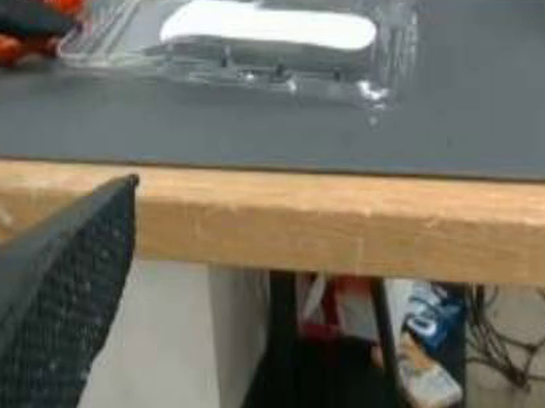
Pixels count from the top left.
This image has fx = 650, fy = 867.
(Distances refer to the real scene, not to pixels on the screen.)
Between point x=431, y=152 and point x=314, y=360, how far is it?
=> 44.9 inches
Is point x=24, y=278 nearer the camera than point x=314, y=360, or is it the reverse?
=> point x=24, y=278
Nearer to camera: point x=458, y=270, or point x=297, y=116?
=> point x=458, y=270
